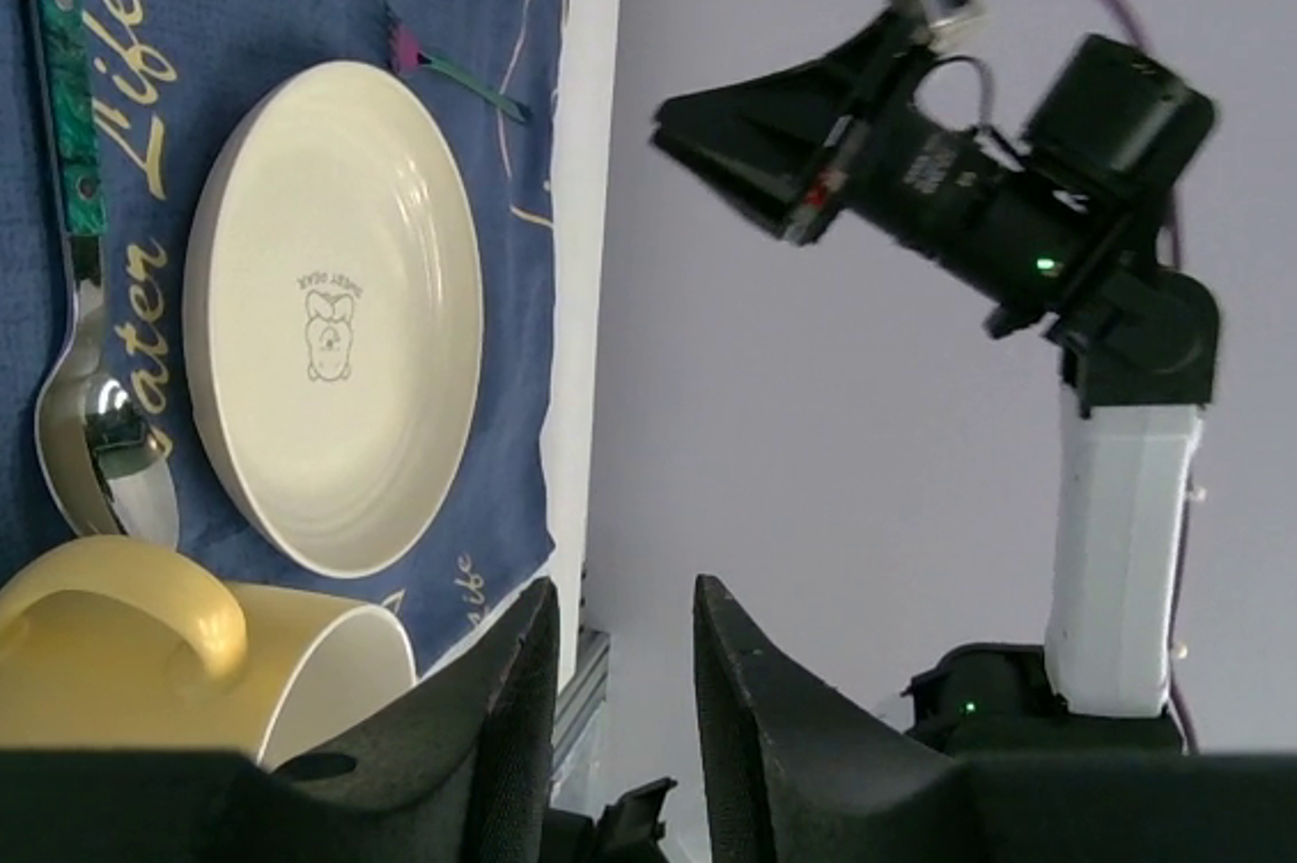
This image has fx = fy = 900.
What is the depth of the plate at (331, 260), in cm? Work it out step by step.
Actual size ~ 18.7 cm
Edges: (332, 63), (332, 574)
Size in the image = 574 - 63 = 511 px
Depth = focal length * actual size / size in the image = 900 * 18.7 / 511 = 32.9 cm
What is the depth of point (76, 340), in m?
0.245
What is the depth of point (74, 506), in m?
0.241
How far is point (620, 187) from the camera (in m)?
0.854
